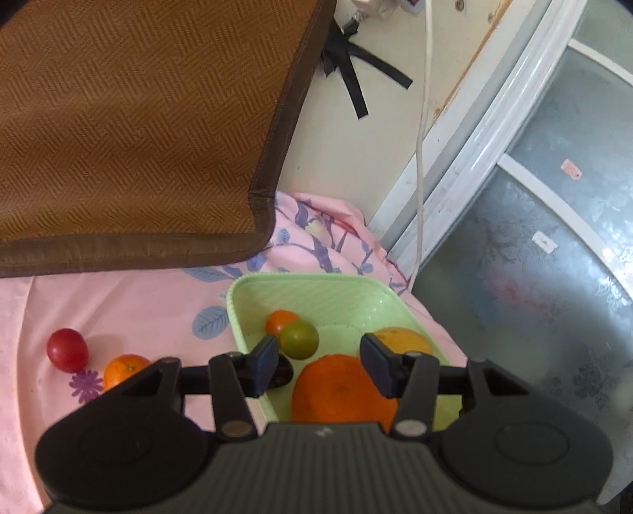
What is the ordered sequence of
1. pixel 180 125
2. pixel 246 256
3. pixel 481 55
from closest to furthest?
pixel 180 125, pixel 246 256, pixel 481 55

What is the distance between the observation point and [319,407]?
0.485 ft

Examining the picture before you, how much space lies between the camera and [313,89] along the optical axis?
0.294m

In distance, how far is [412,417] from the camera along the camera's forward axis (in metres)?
0.064

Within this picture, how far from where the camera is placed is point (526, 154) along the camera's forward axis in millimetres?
339

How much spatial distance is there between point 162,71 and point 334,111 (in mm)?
218

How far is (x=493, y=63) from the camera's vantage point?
0.332 meters

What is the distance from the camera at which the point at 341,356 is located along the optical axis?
0.578ft

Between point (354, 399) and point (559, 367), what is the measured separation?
378mm

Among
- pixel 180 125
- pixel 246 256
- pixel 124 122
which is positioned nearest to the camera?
pixel 124 122

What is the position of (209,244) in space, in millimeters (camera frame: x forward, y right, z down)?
(281, -115, -27)

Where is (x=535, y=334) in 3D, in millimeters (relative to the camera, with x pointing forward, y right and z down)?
(348, 314, 93)

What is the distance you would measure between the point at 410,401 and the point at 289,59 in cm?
30.0

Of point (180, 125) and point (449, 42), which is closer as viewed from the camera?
point (180, 125)

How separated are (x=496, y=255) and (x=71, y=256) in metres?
0.523

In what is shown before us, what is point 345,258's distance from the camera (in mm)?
387

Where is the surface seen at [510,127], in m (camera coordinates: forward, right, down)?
(0.342, 0.284, -0.220)

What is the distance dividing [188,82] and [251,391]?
0.845 feet

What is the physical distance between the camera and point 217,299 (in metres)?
0.242

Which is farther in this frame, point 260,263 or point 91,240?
point 260,263

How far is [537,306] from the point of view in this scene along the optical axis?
0.344 m

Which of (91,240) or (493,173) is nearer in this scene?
(91,240)

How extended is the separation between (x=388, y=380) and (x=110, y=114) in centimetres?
29.0
